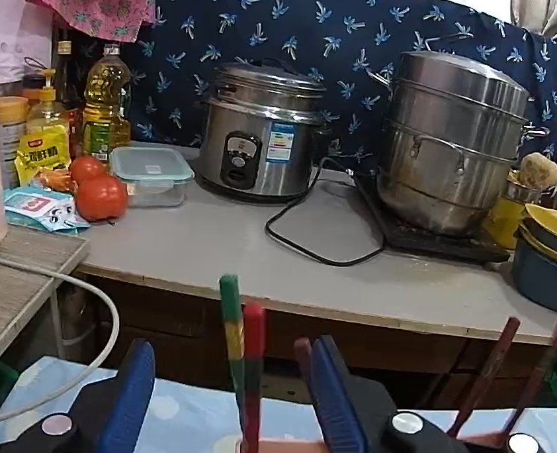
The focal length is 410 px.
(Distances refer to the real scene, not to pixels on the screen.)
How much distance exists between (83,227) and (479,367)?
0.820m

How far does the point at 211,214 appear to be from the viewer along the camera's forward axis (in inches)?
29.17

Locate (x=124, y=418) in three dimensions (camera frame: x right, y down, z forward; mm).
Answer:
(-35, 45, 83)

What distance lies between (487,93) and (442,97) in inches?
3.26

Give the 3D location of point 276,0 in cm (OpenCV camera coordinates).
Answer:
(0.8, -55.7, 90.0)

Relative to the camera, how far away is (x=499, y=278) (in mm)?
734

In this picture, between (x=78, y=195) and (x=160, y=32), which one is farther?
(x=160, y=32)

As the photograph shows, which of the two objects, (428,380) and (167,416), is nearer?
(167,416)

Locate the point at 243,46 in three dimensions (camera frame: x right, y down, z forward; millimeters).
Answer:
(-78, -455, 955)

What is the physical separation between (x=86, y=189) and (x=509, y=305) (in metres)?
0.754

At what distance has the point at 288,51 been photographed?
95.7 centimetres

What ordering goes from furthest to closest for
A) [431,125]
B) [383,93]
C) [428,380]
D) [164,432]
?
[383,93], [428,380], [431,125], [164,432]

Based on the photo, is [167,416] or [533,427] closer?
[167,416]

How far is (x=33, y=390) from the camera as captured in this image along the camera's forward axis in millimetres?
340

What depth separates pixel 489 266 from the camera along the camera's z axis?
773 millimetres

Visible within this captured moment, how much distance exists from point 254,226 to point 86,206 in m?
0.293

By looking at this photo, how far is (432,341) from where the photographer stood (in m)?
0.700

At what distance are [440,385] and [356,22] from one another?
86.7cm

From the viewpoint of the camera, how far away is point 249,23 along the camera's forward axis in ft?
3.044

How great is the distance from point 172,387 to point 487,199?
657 mm

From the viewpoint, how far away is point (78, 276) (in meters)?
0.532

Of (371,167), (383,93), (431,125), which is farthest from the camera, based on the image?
(371,167)

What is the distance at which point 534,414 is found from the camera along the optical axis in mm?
428
